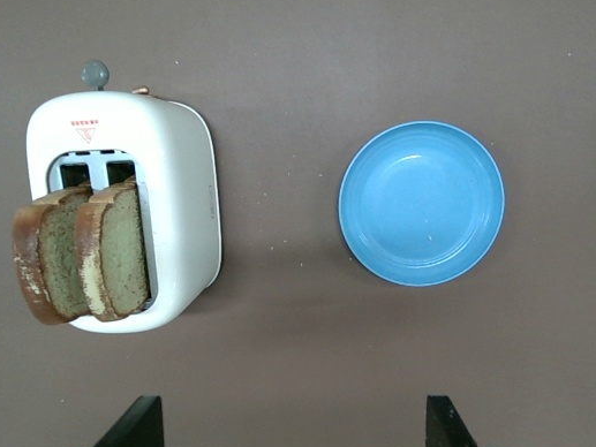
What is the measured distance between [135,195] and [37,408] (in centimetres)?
41.4

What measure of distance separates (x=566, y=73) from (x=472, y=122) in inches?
4.89

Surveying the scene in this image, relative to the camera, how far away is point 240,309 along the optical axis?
1.918ft

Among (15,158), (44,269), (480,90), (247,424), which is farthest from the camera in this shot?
(247,424)

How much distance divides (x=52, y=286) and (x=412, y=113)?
41.4 centimetres

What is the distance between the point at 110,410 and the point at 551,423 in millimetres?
611

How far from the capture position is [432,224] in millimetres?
545

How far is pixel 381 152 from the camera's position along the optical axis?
0.530m

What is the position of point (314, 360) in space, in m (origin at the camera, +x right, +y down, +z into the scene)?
(0.022, 0.182, 0.591)

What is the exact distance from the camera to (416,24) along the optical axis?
20.30 inches

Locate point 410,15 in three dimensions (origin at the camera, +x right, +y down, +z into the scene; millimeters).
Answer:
(131, -241, 514)

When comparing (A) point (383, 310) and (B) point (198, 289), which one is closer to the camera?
(B) point (198, 289)

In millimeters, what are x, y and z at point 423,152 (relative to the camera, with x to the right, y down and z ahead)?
(151, -85, 532)

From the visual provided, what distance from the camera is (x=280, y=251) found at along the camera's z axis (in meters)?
0.569

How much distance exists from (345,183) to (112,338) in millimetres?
369

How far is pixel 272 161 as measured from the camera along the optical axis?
1.808ft

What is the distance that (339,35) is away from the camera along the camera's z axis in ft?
1.714

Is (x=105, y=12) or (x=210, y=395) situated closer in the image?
(x=105, y=12)

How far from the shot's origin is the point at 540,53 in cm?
51.2

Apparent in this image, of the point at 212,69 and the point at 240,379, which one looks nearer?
the point at 212,69

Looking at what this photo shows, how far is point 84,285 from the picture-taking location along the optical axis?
0.343m

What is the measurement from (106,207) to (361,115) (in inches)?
12.28

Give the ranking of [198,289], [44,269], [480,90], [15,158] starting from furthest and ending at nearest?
[15,158] → [480,90] → [198,289] → [44,269]
